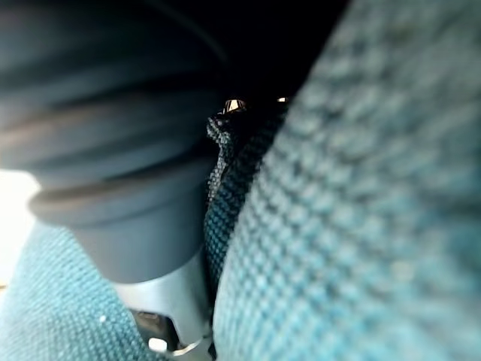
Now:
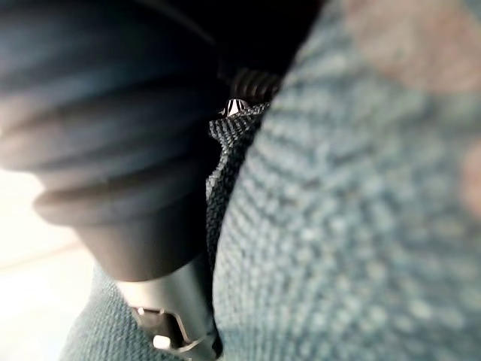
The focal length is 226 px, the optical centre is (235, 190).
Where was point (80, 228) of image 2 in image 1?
on the gripper
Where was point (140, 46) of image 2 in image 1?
on the gripper
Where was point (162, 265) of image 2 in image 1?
on the gripper
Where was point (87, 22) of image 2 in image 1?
on the gripper
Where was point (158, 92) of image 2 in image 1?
on the gripper
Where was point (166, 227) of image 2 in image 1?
on the gripper
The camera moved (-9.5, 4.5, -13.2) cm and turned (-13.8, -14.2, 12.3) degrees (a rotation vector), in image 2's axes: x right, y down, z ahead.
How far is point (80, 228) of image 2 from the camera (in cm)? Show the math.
Match in image 1: it moves with the camera, so can't triangulate
Depth ~ 6.0 cm
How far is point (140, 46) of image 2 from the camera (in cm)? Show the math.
Match in image 1: it moves with the camera, so can't triangulate
Depth ~ 4.4 cm
